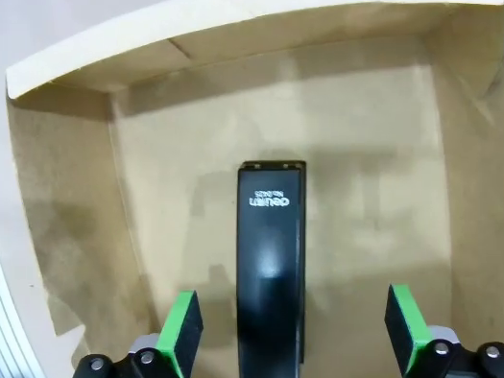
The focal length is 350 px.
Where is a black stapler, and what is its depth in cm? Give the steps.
Pixel: (270, 286)
Opposite edges: (237, 284), (305, 284)
Apparent span = 305 - 237 = 68 px
Actual span ≈ 2.7 cm
Depth = focal length × actual span / apparent span = 350 × 2.7 / 68 = 13.9 cm
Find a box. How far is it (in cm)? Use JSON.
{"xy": [365, 200], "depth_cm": 18.1}
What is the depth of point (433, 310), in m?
0.189
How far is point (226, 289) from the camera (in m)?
0.190
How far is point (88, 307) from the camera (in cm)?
12.9
